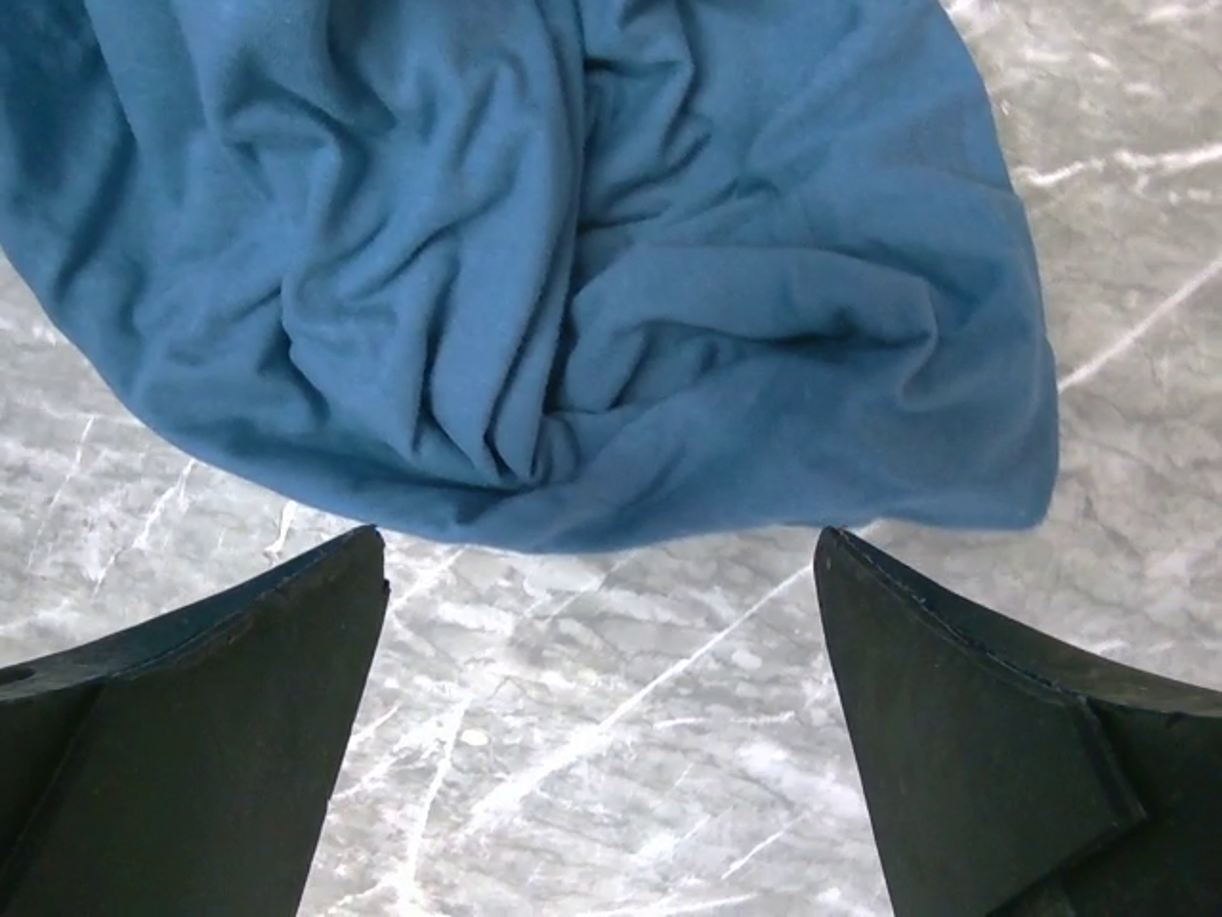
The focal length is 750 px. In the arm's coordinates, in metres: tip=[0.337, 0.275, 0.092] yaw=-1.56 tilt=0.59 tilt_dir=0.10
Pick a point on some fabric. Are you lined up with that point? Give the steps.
Fabric: at (524, 276)
Spot straight below the gripper: (617, 479)
Gap right in the picture ≈ -0.020 m
Gap up in the picture ≈ 0.050 m
Picture right, in the arm's axes = (cos(yaw), sin(yaw)) = (cos(-1.56), sin(-1.56)) = (0.011, -1.000)
Picture up, in the arm's axes = (-sin(yaw), cos(yaw)) = (1.000, 0.011)
Move = gap right × picture right + gap up × picture up = -0.020 × (0.011, -1.000) + 0.050 × (1.000, 0.011) = (0.050, 0.021) m
Goal = tip + move = (0.337, 0.275) + (0.050, 0.021) = (0.387, 0.296) m
Distance to move = √(0.050² + 0.021²) = 0.054 m
Lined up (within 0.02 m)? 0.054 ≥ 0.02, so no
